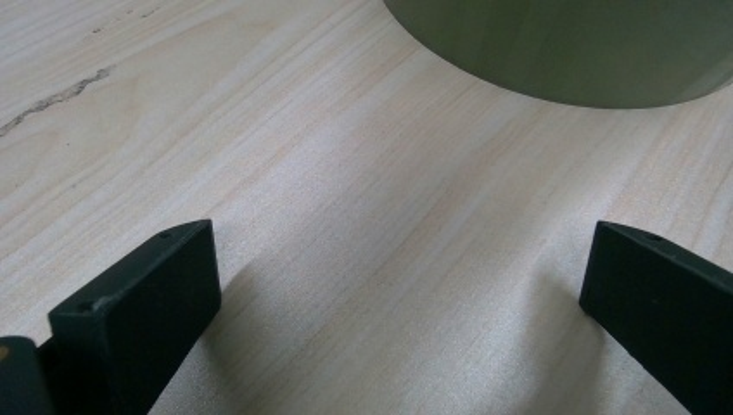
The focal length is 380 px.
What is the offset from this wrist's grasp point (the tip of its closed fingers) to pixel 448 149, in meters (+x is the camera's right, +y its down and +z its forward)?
(0.016, -0.026, 0.005)

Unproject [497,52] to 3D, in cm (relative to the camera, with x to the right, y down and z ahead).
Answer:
(4.2, -5.0, 12.0)

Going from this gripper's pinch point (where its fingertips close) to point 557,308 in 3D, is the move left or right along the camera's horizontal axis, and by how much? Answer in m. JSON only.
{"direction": "right", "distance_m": 0.040}

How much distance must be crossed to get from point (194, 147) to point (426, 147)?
2.88 inches

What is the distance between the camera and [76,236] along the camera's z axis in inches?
4.13

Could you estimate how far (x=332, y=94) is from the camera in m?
0.129

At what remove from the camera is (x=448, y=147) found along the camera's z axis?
119 millimetres

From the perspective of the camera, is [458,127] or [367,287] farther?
[458,127]

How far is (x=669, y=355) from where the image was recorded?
0.066 meters

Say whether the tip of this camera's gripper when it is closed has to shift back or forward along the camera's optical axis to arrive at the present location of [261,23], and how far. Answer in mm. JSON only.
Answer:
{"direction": "forward", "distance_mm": 31}

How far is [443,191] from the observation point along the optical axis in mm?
112

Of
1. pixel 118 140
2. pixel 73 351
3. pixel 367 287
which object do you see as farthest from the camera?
pixel 118 140

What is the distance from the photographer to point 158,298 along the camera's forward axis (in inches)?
2.47

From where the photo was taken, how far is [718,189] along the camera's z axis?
112 millimetres

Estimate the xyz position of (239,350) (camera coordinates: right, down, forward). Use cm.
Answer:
(-3.1, 3.5, 9.2)

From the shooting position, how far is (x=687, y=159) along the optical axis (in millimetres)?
117

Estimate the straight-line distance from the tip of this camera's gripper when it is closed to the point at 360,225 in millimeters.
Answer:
14

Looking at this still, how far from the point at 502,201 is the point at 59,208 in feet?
0.425

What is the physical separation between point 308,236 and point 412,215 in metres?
0.030

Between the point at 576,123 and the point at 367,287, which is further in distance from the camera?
the point at 576,123

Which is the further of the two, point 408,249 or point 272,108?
point 272,108

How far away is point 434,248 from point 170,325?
66 mm

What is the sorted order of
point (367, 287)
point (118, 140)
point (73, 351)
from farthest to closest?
point (118, 140) > point (367, 287) > point (73, 351)

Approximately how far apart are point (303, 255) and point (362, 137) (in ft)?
0.140

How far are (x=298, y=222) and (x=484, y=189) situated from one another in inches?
2.20

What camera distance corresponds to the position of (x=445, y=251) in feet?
0.338

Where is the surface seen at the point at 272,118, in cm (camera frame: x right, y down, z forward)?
(-3.1, -2.9, 12.4)
